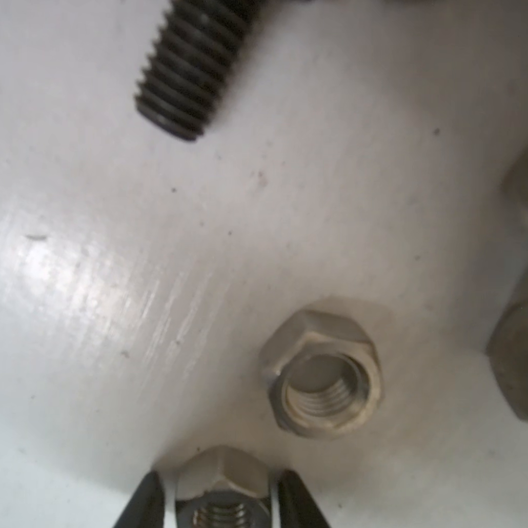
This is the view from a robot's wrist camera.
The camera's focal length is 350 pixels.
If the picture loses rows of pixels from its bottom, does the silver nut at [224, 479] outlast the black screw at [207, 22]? No.
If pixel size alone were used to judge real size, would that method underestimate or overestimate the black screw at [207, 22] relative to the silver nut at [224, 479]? Overestimate.
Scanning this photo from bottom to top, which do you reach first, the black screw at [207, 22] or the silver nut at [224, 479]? The silver nut.
